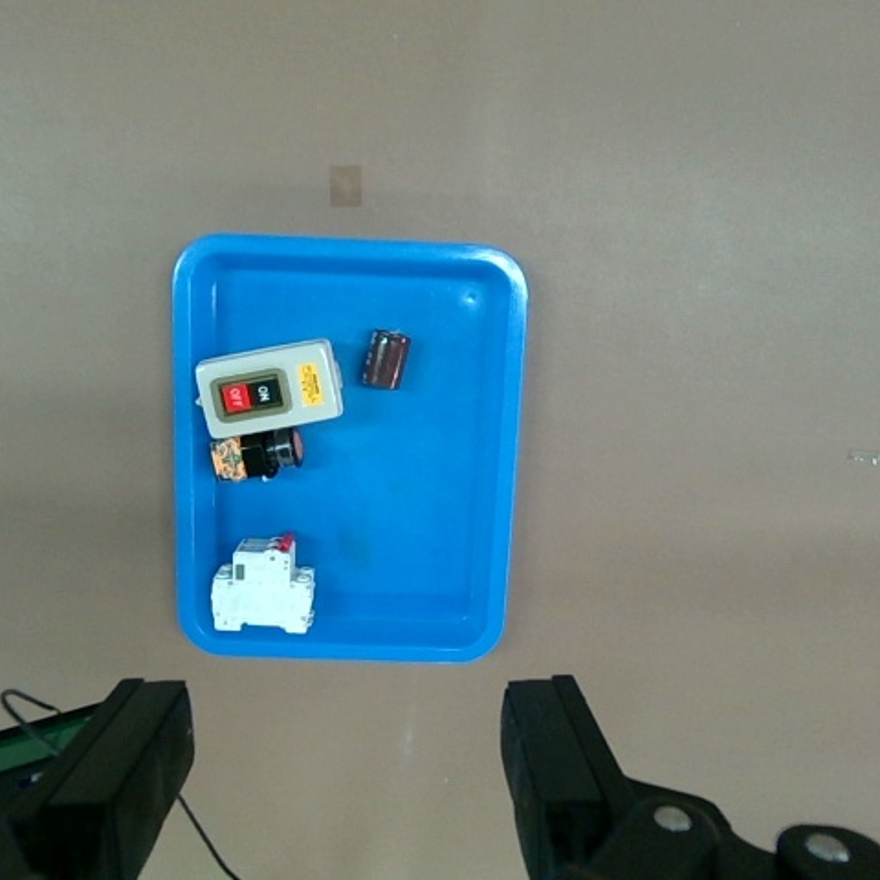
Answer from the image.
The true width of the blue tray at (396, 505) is 26 cm.
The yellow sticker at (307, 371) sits 51 cm from the camera.
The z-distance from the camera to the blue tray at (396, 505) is 59 cm.
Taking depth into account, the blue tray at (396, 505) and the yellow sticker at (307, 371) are 14 cm apart.
